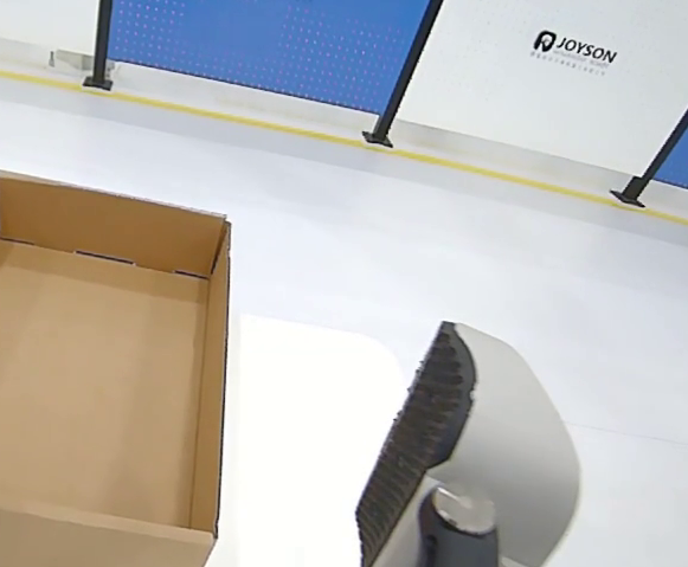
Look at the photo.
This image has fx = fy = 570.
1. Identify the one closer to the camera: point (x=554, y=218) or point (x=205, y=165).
Point (x=205, y=165), I think.
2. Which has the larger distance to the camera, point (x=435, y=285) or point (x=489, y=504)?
Point (x=435, y=285) is further away.
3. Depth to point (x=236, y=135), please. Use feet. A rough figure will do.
8 feet.
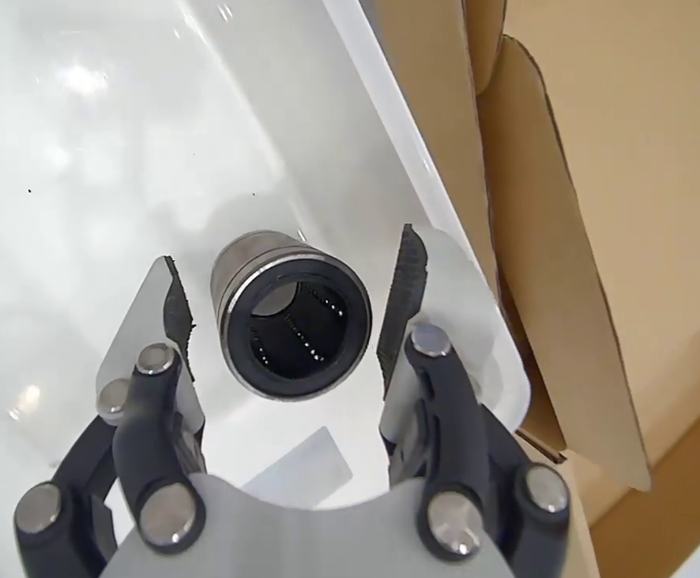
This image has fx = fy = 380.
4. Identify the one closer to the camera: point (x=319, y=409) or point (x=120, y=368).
Point (x=120, y=368), I think.
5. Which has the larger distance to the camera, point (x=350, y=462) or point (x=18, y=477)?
Point (x=350, y=462) is further away.
